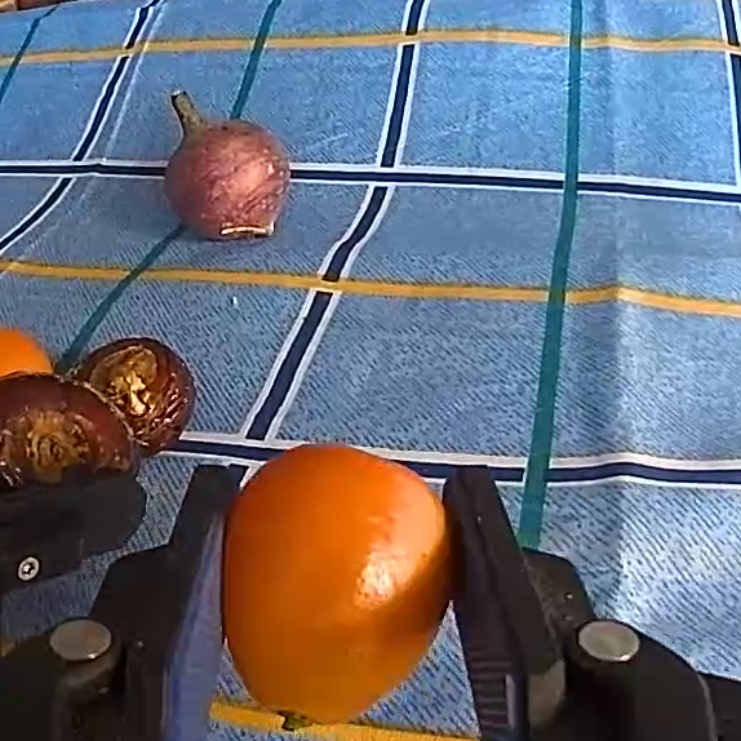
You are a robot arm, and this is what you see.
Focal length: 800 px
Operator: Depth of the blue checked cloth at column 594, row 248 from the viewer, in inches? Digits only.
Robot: 10.8
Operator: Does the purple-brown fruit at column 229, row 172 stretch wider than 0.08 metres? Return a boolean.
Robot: false
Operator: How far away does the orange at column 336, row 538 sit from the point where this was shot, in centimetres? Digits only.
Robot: 10.2
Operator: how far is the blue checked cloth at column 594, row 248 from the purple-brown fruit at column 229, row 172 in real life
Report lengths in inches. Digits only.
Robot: 5.4
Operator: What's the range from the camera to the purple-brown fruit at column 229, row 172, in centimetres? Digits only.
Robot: 29.2
